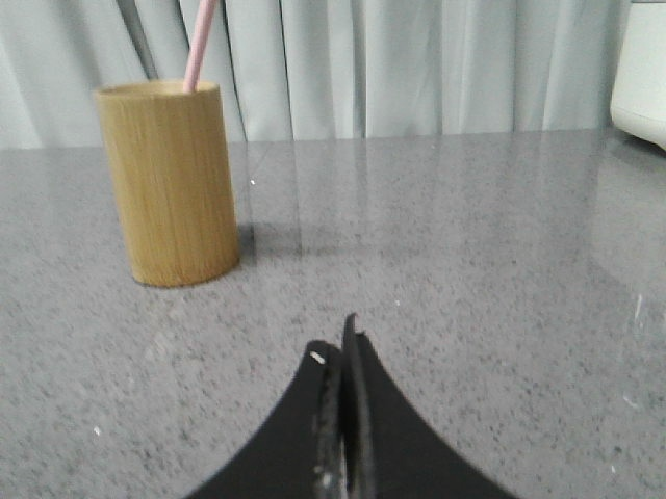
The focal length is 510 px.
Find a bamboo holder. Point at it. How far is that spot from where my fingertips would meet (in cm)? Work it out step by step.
Where the fingertips would meet: at (342, 377), depth ≈ 11.7 cm
Bamboo holder: at (162, 132), depth ≈ 32.2 cm
Ahead = object depth − fingertip depth = 32.2 − 11.7 = 20.5 cm
Right of the fingertips ≈ -10.7 cm
Down from the fingertips ≈ -9.8 cm
Total distance = √(ahead² + right² + down²) = √(20.5² + (-10.7)² + (-9.8)²) = 25.1 cm
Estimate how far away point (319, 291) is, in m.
0.350
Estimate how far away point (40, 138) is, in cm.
78.3
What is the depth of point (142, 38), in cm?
71.2
